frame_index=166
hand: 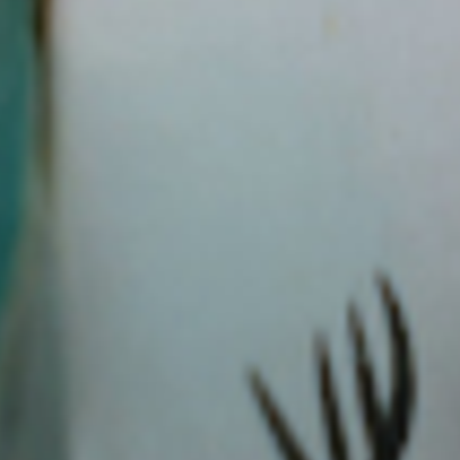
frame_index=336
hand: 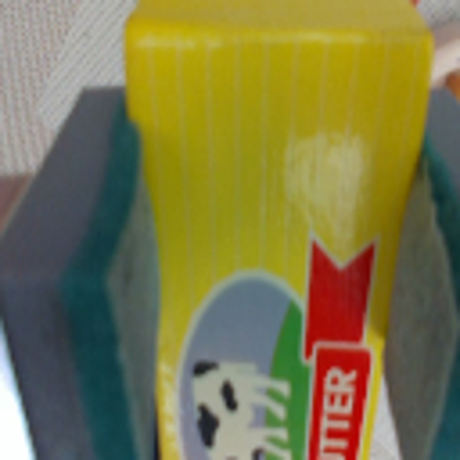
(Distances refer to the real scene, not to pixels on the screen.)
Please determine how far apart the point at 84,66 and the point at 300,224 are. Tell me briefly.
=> Around 0.165 meters, point to point.
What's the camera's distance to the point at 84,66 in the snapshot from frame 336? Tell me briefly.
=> 0.204 meters or so.
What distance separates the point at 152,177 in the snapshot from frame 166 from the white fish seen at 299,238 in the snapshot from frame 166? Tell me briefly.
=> Close to 0.011 meters.
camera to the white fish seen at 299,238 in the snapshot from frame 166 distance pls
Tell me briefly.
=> Close to 0.074 meters.
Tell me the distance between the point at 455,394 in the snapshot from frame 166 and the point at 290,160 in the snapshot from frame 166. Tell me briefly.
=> About 0.018 meters.
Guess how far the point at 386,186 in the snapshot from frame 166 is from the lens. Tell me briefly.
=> 0.073 meters.
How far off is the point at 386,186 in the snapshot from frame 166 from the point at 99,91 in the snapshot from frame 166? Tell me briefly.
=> Roughly 0.020 meters in a straight line.
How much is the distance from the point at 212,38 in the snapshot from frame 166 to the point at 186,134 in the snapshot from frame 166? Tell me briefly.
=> About 0.005 meters, straight-line.
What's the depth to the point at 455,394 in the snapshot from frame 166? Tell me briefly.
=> Depth: 0.077 meters.
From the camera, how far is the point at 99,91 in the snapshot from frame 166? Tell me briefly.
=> Depth: 0.072 meters.
